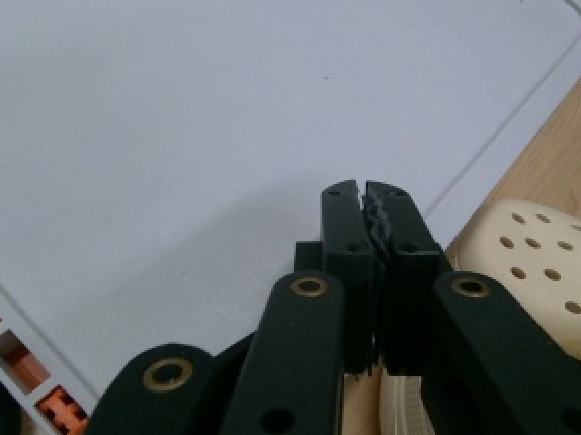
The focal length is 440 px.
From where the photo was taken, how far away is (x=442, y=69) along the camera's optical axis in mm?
150

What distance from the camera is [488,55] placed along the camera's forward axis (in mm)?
157

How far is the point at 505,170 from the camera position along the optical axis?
0.13m

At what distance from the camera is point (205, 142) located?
0.400ft

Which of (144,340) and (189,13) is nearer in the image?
(144,340)

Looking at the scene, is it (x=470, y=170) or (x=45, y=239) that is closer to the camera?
(x=45, y=239)

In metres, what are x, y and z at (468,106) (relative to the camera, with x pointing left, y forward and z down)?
(-0.060, 0.144, -0.037)

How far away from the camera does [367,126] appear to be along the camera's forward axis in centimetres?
13.4

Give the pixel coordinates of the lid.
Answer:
[193,100]

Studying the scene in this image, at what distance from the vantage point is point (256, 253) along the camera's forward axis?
0.363ft

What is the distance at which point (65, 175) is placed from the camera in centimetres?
11.0

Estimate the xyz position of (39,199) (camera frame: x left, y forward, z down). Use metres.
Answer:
(0.058, 0.106, -0.004)

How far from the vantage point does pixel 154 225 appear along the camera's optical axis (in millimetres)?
109

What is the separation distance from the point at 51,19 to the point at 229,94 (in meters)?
0.06

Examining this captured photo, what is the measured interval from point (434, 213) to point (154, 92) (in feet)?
0.28

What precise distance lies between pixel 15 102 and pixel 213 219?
59 mm

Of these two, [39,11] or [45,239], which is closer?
[45,239]

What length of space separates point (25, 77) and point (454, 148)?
124 mm
